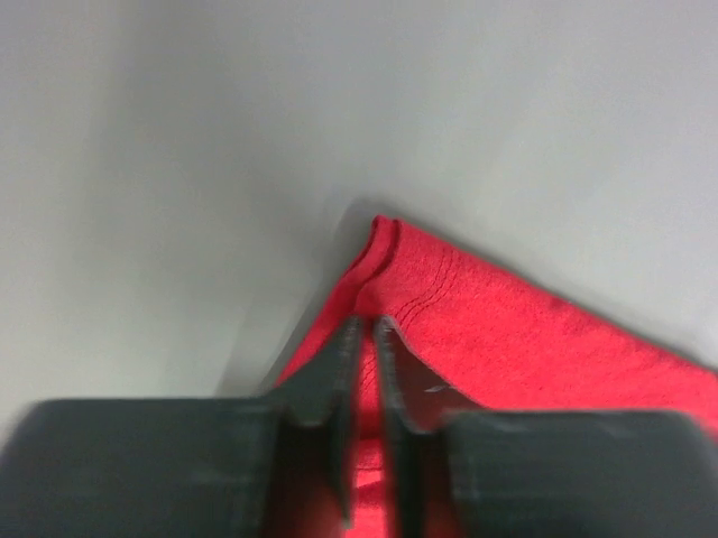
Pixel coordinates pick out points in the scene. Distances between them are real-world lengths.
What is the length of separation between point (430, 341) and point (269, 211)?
0.243 feet

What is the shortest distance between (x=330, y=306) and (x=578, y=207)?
96 mm

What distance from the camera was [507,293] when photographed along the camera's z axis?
6.09 inches

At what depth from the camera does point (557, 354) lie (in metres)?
0.173

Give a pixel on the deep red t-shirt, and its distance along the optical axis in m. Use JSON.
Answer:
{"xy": [505, 335], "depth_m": 0.165}

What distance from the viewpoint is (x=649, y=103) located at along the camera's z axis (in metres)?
0.147

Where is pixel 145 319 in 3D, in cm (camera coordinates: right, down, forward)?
(-7.3, 1.7, 14.4)

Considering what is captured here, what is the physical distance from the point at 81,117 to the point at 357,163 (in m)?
0.077

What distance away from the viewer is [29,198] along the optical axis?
0.402 ft

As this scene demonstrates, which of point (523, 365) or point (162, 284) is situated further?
point (523, 365)

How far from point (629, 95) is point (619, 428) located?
0.150m

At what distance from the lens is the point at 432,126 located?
0.446 ft

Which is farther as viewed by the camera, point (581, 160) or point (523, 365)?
point (523, 365)

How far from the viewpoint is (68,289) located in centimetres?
13.6

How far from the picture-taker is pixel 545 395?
0.602 ft

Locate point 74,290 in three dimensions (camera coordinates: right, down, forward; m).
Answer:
(-0.091, 0.007, 0.136)

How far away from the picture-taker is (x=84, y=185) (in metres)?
0.124

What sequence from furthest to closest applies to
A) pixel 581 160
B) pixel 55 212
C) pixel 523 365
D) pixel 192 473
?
1. pixel 523 365
2. pixel 581 160
3. pixel 55 212
4. pixel 192 473
